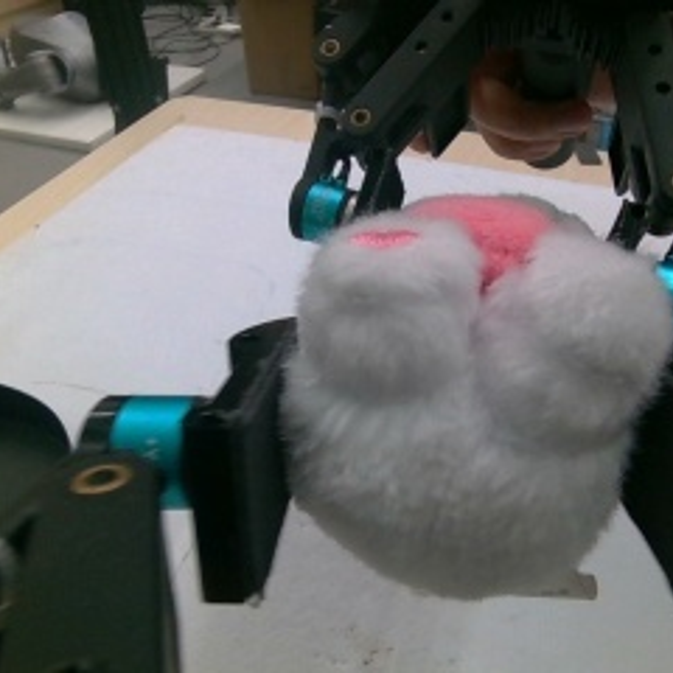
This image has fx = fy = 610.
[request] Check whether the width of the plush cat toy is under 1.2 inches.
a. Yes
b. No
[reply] b
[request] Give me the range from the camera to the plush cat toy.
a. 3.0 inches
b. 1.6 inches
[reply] a
